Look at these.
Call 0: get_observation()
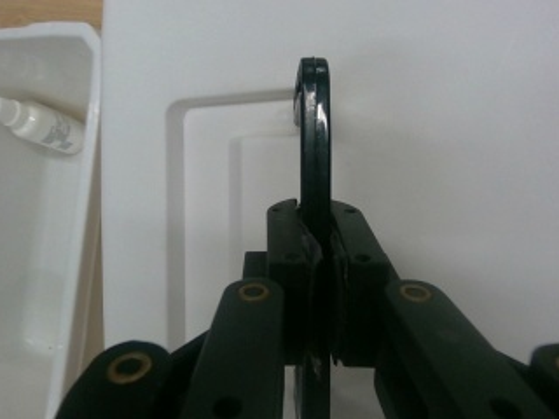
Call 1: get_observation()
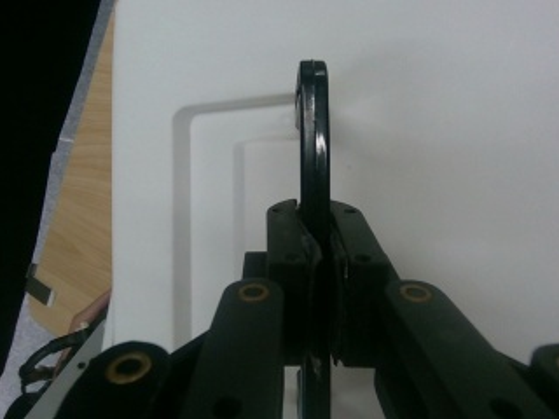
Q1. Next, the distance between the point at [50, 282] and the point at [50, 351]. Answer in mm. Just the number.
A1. 216

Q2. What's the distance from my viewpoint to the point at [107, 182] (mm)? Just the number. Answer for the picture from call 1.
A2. 425

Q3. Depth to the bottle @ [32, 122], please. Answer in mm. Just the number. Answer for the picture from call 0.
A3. 297

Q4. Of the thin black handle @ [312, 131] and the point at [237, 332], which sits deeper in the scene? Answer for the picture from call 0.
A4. thin black handle @ [312, 131]

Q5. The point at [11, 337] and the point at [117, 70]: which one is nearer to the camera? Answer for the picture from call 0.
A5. point at [117, 70]

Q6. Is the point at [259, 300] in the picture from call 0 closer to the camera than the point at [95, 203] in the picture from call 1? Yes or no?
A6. Yes

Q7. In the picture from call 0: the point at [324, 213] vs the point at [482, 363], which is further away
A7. point at [324, 213]

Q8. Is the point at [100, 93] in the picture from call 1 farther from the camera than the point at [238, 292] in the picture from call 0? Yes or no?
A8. Yes

